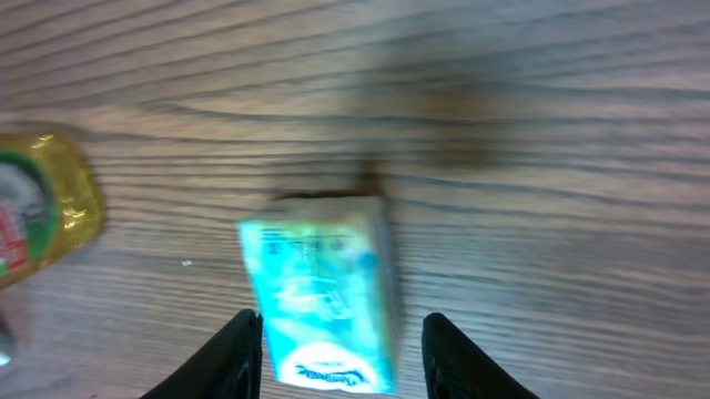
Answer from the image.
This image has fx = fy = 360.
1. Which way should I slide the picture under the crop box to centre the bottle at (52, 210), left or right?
Right
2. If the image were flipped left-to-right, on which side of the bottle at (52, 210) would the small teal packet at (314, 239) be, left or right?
Left
